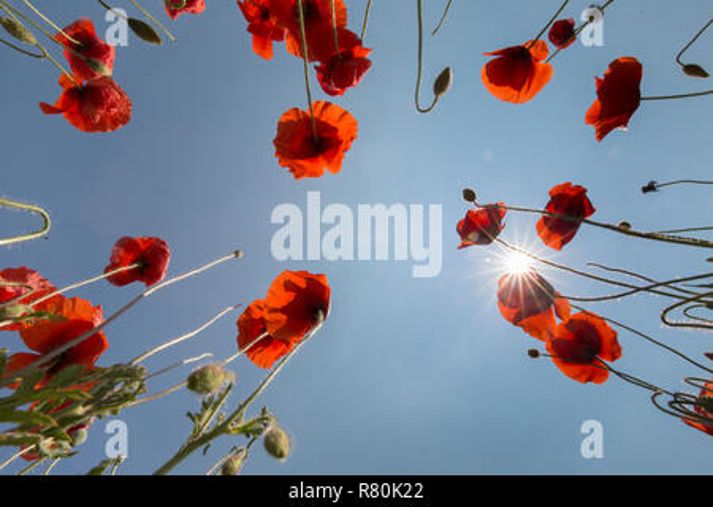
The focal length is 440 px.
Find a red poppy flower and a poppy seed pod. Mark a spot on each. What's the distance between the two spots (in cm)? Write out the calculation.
Red poppy flower: pixel (92, 105), depth: about 31.4 cm
Poppy seed pod: pixel (208, 379), depth: about 21.2 cm
Offset in the image plane: about 20.5 cm
Depth offset = 31.4 - 21.2 = 10.2 cm
Straight-line distance = sqrt(offset in the image plane^2 + depth offset^2) = sqrt(20.5^2 + 10.2^2) = 22.9 cm
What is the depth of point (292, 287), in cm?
30.7
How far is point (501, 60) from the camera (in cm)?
34.1
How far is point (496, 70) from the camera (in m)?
0.343
